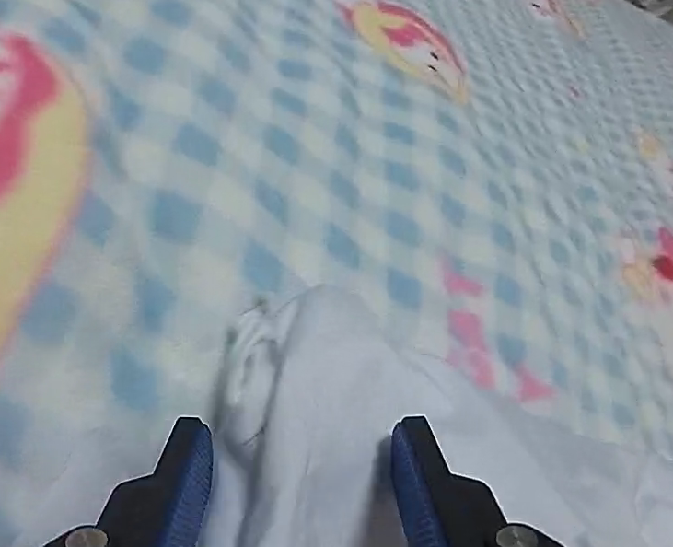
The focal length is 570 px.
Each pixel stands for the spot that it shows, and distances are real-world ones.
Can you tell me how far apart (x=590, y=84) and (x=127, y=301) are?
645 millimetres

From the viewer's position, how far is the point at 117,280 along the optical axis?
0.127 m

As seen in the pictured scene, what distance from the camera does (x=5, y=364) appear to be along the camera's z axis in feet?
0.332

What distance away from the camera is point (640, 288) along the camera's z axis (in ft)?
1.148

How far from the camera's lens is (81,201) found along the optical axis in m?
0.126

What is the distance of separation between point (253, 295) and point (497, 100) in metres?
0.277

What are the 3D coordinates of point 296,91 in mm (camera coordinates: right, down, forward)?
(-15, -74, 222)

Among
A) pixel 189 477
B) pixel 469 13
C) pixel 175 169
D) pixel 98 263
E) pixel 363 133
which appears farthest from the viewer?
pixel 469 13

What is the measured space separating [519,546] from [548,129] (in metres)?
0.405

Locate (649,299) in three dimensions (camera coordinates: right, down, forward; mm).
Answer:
(218, 17, 352)

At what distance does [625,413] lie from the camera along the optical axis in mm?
250

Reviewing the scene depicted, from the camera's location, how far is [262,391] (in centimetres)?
12.7

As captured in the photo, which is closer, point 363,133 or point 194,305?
point 194,305

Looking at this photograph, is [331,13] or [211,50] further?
[331,13]

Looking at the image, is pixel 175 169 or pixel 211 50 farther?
pixel 211 50

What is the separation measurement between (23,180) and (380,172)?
0.143 m

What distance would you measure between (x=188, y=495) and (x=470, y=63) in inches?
14.56

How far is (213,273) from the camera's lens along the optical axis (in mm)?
150

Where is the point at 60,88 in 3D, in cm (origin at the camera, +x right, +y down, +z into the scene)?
(-7.4, -5.0, 13.5)

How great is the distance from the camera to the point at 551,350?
0.231 m

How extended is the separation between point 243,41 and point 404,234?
0.101 meters

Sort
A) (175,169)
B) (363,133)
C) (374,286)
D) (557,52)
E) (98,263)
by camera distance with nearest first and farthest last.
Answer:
(98,263), (175,169), (374,286), (363,133), (557,52)

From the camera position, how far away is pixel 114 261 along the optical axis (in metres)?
0.128
